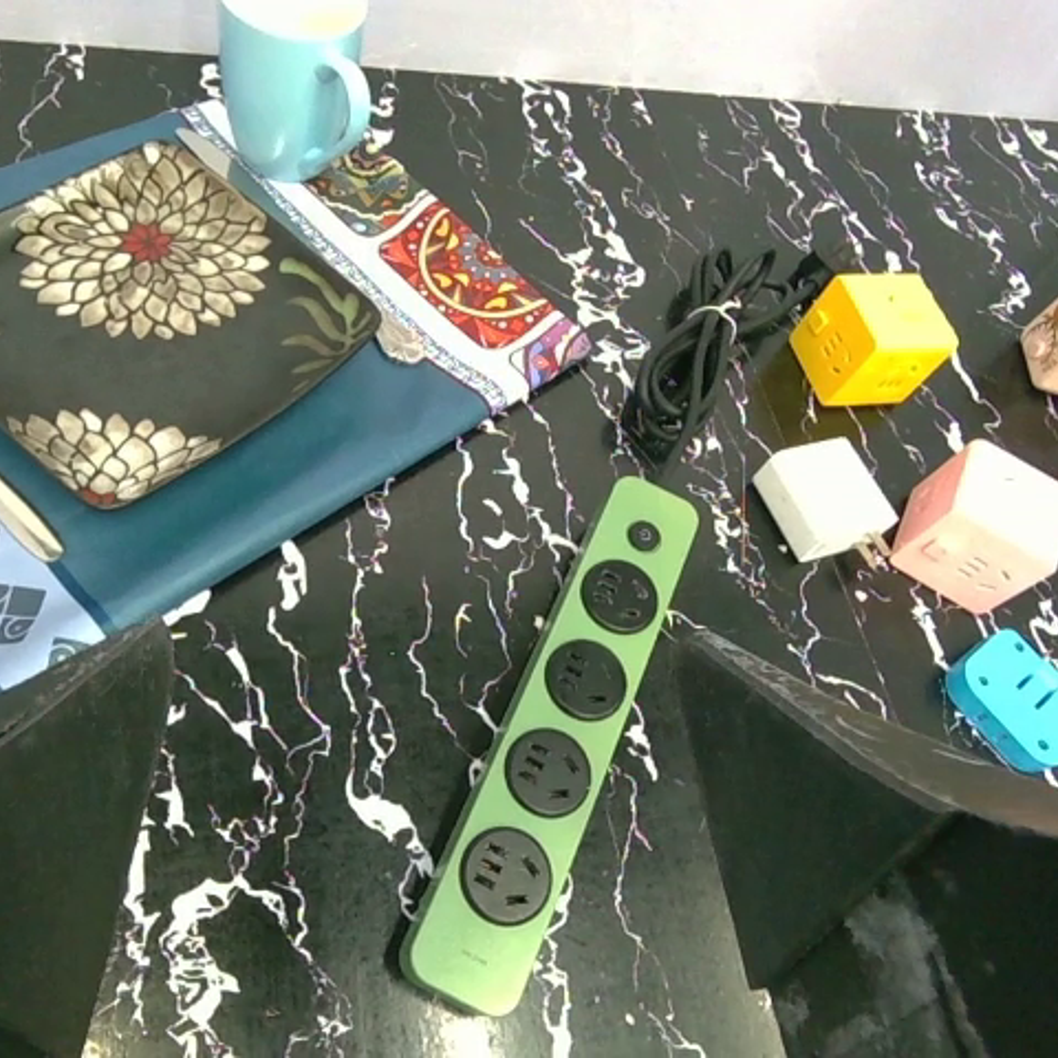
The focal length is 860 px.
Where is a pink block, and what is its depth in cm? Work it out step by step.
Location: (981, 530)
Edge pixels: (917, 490), (1054, 570)
Size in the image = √((1054 - 917)² + (570 - 490)²) = 159 px
True size ≈ 8.0 cm
Depth = focal length · true size / size in the image = 860 · 8.0 / 159 = 43.3 cm
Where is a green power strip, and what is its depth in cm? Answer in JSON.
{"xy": [488, 904], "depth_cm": 32.7}
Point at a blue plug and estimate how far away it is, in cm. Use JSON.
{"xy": [1017, 699], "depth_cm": 43.8}
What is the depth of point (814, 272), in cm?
58.3
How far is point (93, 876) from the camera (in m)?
0.114
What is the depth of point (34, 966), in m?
0.097
